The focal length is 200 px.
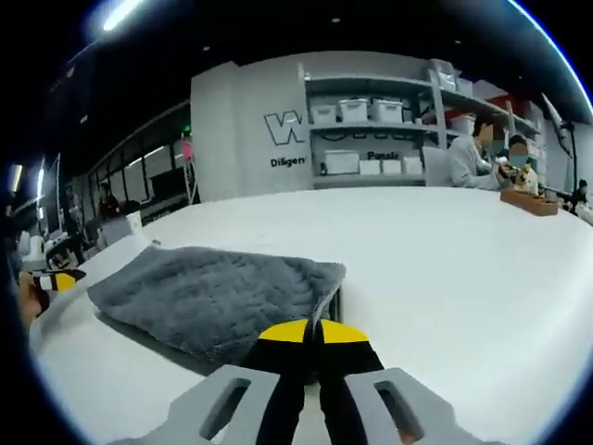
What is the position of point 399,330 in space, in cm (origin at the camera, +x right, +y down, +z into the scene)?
(8.6, 9.2, 15.0)

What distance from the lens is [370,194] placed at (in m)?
0.754

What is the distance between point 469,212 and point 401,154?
2291 millimetres

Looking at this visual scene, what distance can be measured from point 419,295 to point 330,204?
48.0 cm

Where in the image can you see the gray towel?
[208, 292]

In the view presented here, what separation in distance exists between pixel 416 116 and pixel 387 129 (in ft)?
1.752

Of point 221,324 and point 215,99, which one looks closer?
point 221,324

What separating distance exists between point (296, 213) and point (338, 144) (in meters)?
2.131

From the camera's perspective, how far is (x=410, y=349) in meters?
0.128

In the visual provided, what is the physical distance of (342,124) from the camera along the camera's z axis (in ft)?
5.602

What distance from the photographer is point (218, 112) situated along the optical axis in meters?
2.120

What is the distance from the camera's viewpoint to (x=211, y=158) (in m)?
2.341

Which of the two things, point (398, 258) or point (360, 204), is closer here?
point (398, 258)

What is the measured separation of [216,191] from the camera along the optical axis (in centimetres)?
250.2

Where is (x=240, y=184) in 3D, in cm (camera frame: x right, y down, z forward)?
(-90.9, -63.3, 250.6)

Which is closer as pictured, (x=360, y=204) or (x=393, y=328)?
(x=393, y=328)

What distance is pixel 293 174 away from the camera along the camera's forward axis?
256.5 centimetres

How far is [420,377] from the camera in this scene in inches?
3.89
